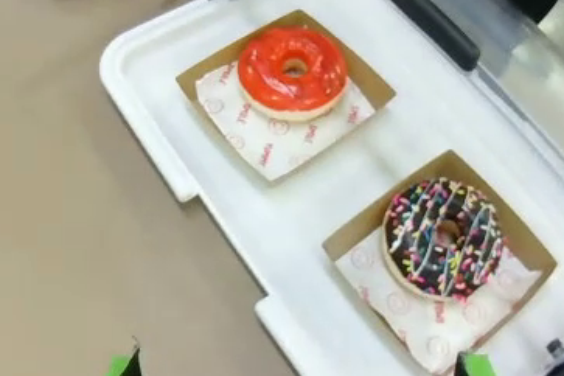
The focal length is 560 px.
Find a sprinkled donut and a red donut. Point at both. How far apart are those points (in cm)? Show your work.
Sprinkled donut: pixel (443, 236), depth: about 40.2 cm
Red donut: pixel (291, 67), depth: about 48.1 cm
Difference in the image plane: about 18.2 cm
Depth difference = 48.1 - 40.2 = 7.9 cm
Total distance = sqrt(difference in the image plane^2 + depth difference^2) = sqrt(18.2^2 + 7.9^2) = 19.8 cm
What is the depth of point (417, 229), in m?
0.402
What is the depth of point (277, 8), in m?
0.527
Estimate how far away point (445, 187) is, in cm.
41.7
